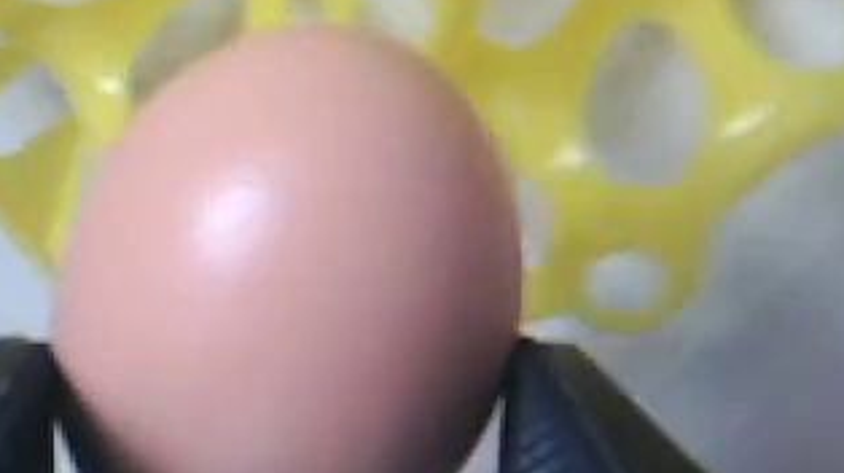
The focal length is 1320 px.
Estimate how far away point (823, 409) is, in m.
0.222
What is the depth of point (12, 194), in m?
0.200
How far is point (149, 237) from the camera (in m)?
0.107
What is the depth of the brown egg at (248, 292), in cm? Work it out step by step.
Physical size ≈ 3.8 cm
Edge pixels: (73, 234), (499, 376)
Apparent size = sqrt((499 - 73)^2 + (376 - 234)^2) = 449 px
Depth = focal length * physical size / apparent size = 1320 * 3.8 / 449 = 11.2 cm
